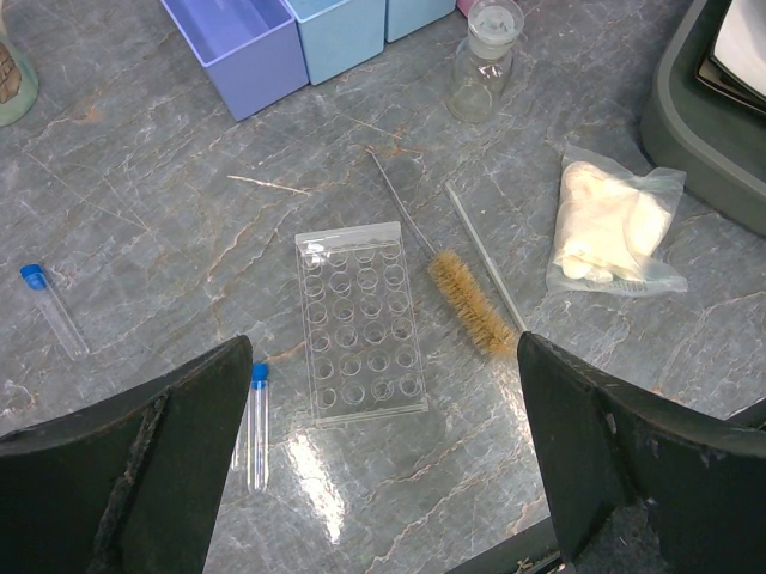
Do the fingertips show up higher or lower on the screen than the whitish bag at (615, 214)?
In the 2D image, the fingertips appear lower than the whitish bag at (615, 214).

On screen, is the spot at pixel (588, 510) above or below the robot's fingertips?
The spot at pixel (588, 510) appears below the robot's fingertips in the 2D image.

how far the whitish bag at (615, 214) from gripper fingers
272mm away.

